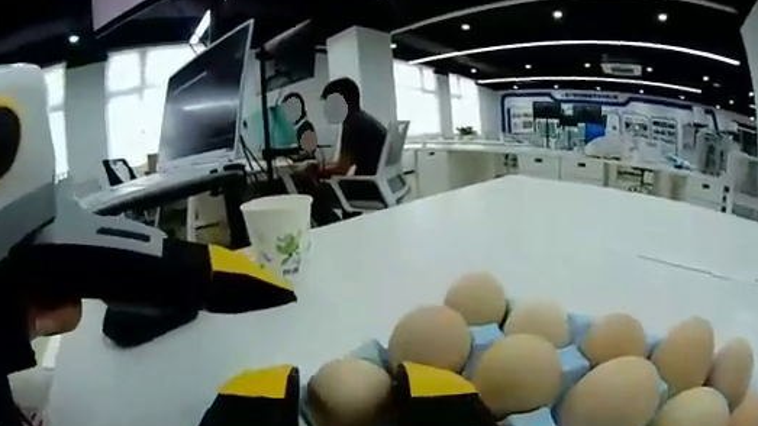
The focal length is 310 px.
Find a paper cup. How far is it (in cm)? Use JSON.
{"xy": [276, 235], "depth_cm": 28.0}
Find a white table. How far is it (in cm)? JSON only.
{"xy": [574, 242], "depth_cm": 33.7}
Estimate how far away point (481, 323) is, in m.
0.155
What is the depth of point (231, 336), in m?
0.220
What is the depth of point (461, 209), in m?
0.550
